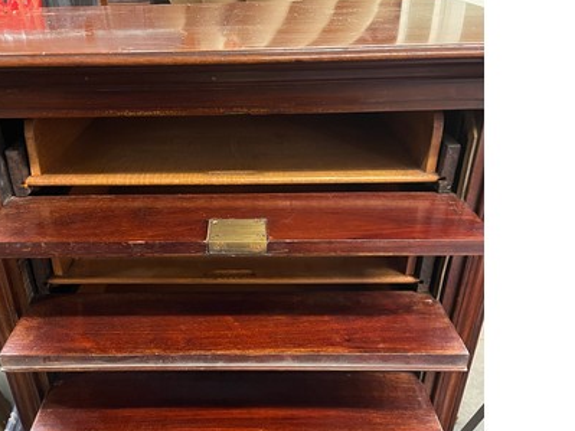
**distance from camera to the brass label plate near (x=237, y=235) (inches)? Number only.**
38.7

**What is the true 3D distance from the pull-out wooden shelf near (x=199, y=209) to the brass label plate near (x=237, y=235) (inches)? Number only.**
4.2

**Need depth of the pull-out wooden shelf near (x=199, y=209) from the camera. In inches, please. Number only.**
41.9

**At what distance from the camera does pixel (x=456, y=228) appear (inches)? Number only.**
38.8

**How far away from the viewer does pixel (x=183, y=247) sit (inches)? Number only.**
38.7

